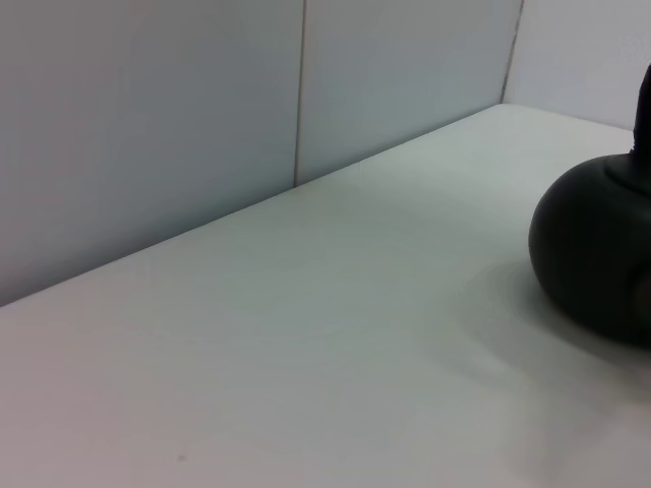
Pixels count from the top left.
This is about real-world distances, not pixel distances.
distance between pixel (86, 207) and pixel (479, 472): 26.4 centimetres.
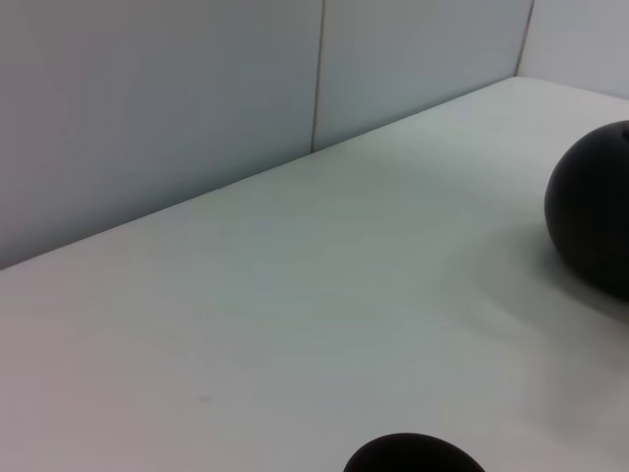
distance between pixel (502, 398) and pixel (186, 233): 21.2 centimetres.
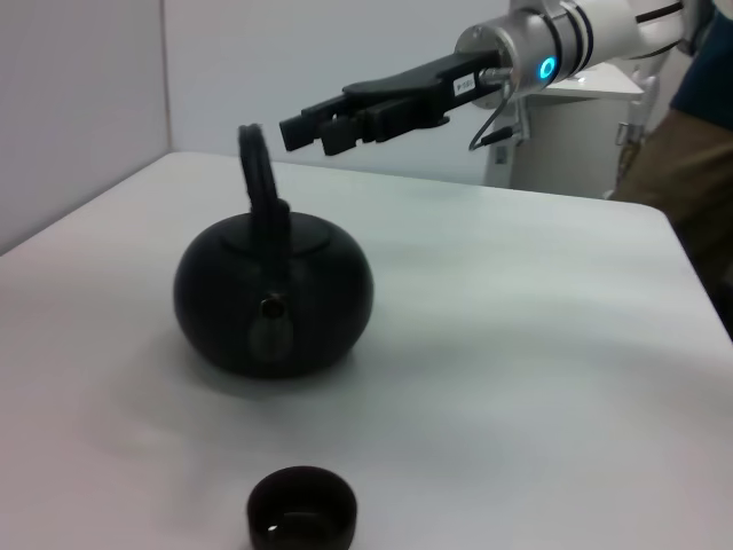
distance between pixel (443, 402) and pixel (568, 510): 10.2 centimetres.
